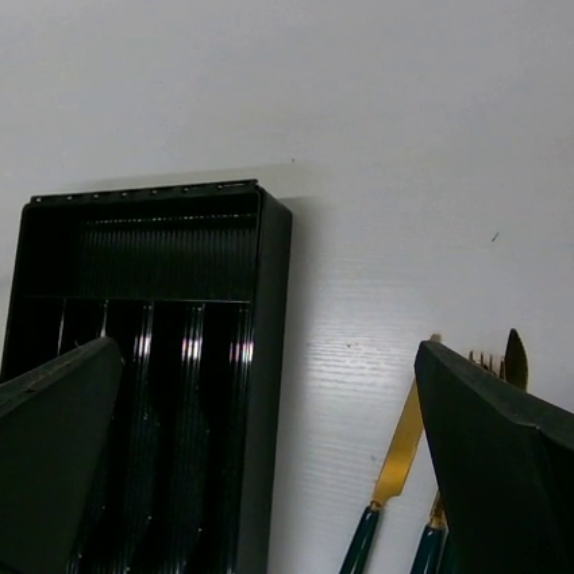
Query: you're the gripper. is the knife seen at 411,427 less than 0.09 m from your fingertips? Answer in JSON.
Result: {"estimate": false}
Query: What advance is still needed to bring the fingertips level with the black tray seen at 173,272? Measure in m. Answer in JSON.
Result: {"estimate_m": 0.191}
Query: Which way to the black tray seen at 173,272 from the tool tip, left or right? Answer in JSON.
Result: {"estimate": "left"}
